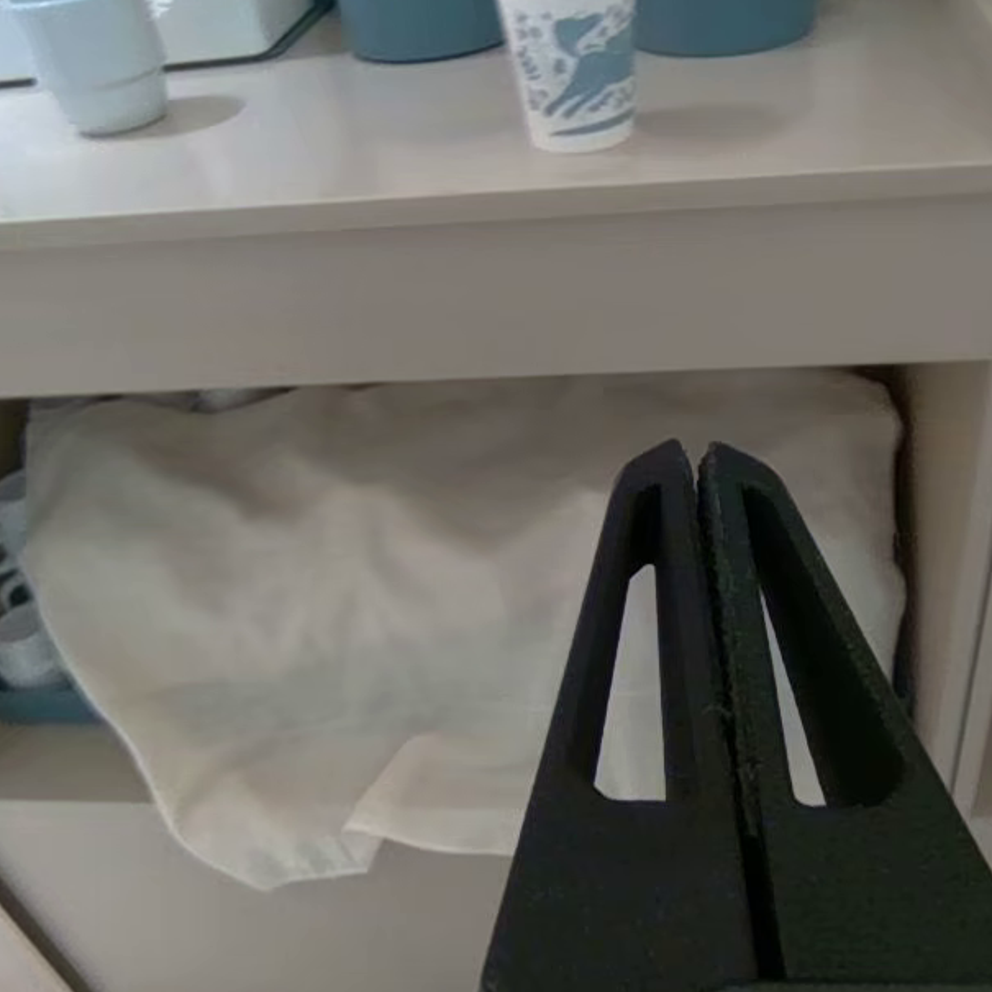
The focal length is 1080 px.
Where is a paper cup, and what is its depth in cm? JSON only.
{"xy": [571, 109], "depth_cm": 51.0}
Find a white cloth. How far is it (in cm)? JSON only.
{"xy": [309, 555], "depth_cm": 82.0}
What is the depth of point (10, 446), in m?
0.977
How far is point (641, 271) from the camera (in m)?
0.521
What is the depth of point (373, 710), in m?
0.863
